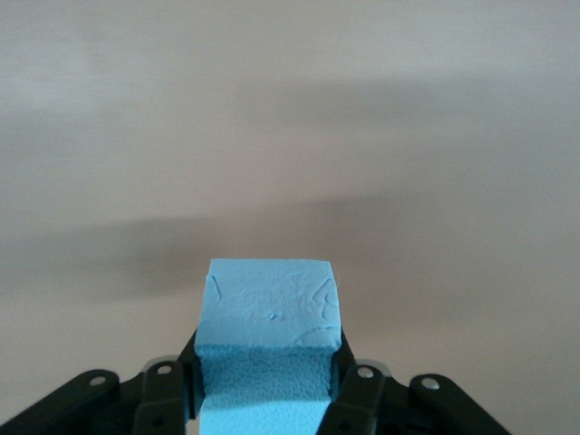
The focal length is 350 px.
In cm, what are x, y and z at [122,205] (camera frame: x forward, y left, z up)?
(27.8, 13.5, 1.3)

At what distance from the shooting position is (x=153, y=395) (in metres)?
0.101

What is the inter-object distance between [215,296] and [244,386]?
0.120 ft

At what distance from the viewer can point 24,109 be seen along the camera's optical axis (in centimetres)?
24.6

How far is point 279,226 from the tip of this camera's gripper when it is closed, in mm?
152

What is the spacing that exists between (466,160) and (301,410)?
26.2 cm

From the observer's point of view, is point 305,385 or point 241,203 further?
point 241,203

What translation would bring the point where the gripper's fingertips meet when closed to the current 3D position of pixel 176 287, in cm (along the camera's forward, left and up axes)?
(14.6, 9.3, 0.4)

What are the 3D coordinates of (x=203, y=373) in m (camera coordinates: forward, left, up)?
(0.129, 0.033, -0.056)

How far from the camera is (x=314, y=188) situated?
0.297 m

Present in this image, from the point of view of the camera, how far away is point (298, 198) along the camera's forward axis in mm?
298

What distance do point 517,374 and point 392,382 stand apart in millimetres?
395

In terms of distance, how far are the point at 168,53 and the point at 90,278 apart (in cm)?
19.4

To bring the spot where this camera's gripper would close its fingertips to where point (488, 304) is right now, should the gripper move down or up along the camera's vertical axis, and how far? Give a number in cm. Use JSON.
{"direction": "down", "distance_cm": 2.6}

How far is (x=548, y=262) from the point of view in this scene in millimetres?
362

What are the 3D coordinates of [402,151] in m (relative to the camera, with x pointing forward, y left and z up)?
(0.298, -0.093, 0.059)

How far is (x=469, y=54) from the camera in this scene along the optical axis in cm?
27.8

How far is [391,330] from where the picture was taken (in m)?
0.362

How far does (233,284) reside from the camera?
0.152m

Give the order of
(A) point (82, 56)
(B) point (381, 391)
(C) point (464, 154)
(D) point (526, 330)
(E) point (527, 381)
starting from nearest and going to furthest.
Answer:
1. (B) point (381, 391)
2. (A) point (82, 56)
3. (C) point (464, 154)
4. (D) point (526, 330)
5. (E) point (527, 381)

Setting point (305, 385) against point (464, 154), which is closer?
point (305, 385)

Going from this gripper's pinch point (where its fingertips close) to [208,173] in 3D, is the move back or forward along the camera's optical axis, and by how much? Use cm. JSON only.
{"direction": "forward", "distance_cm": 11.6}

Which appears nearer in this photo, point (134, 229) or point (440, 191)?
point (134, 229)

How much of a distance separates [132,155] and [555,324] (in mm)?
470

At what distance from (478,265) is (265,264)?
0.894 feet

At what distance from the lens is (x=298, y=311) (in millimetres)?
141

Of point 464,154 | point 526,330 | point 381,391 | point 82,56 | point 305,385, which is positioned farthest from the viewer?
point 526,330
